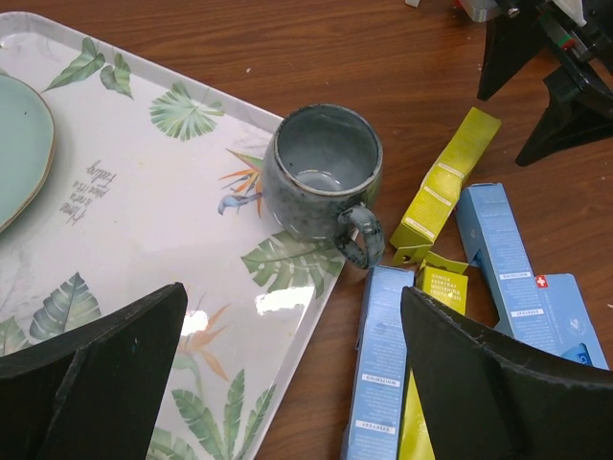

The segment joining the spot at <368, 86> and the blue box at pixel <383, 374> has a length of 30 centimeters.
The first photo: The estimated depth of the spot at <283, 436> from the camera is 28 centimeters.
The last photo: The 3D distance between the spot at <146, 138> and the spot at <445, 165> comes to 28 centimeters.
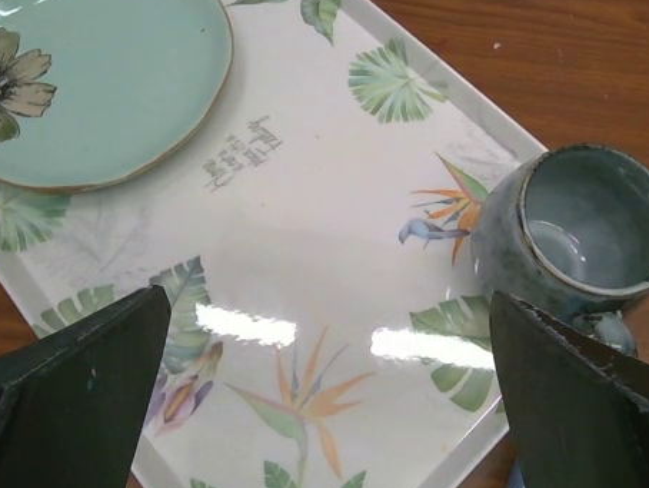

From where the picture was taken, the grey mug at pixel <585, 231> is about 33 centimeters away.
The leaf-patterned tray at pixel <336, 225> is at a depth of 35 centimeters.
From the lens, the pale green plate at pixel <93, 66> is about 40 centimeters away.
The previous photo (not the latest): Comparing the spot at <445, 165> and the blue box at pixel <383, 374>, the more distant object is the spot at <445, 165>.
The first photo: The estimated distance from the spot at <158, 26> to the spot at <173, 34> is 2 centimeters.
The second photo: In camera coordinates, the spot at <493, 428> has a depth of 30 centimeters.
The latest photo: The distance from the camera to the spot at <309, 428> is 31 centimeters.
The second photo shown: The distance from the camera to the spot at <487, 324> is 33 centimeters.
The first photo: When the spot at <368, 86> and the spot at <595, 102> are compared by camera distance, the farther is the spot at <368, 86>.
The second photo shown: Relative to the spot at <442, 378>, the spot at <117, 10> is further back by 9 centimeters.
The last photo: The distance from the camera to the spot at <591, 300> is 25 centimeters.
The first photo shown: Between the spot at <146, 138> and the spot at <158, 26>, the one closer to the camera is the spot at <146, 138>.
